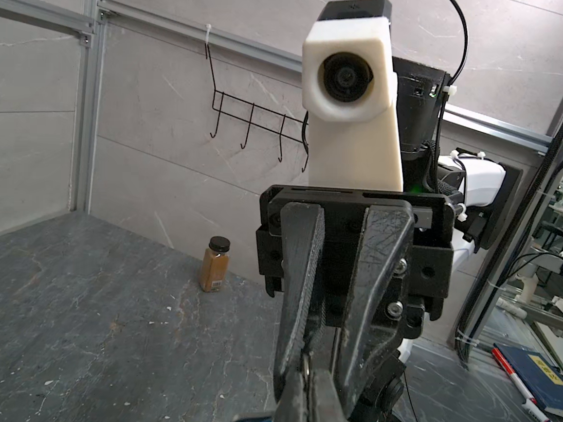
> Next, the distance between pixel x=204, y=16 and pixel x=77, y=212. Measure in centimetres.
54.4 cm
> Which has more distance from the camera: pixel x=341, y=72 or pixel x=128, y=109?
pixel x=128, y=109
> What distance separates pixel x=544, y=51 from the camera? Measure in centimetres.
57.2 cm
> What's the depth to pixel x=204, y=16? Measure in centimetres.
73.0 cm
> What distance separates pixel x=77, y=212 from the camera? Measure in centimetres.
86.6 cm
